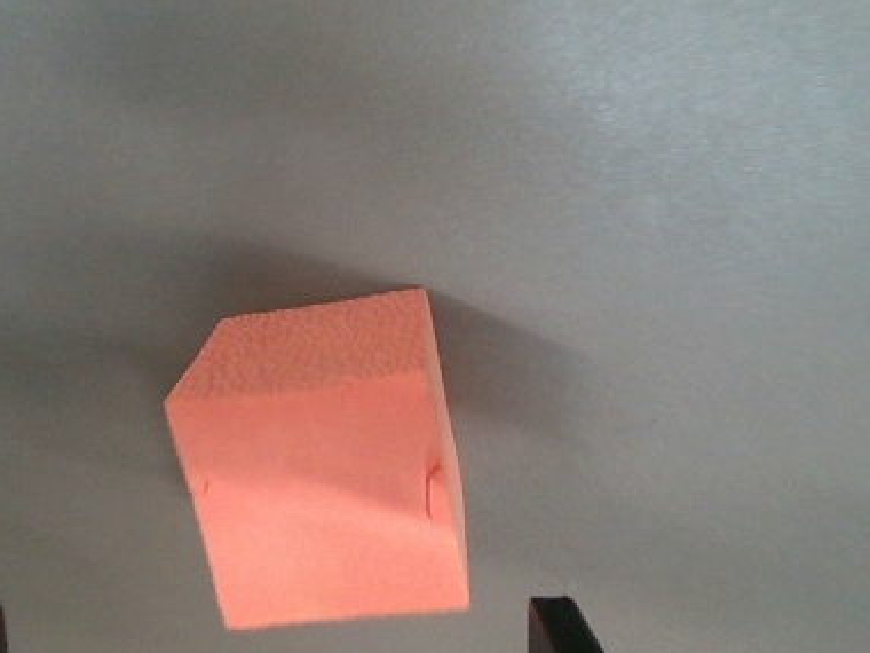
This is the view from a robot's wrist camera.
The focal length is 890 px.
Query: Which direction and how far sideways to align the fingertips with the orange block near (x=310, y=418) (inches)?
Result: Right 0.3 in
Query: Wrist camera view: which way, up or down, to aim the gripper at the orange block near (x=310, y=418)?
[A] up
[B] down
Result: A
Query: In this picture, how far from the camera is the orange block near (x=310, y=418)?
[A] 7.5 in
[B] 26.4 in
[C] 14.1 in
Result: A
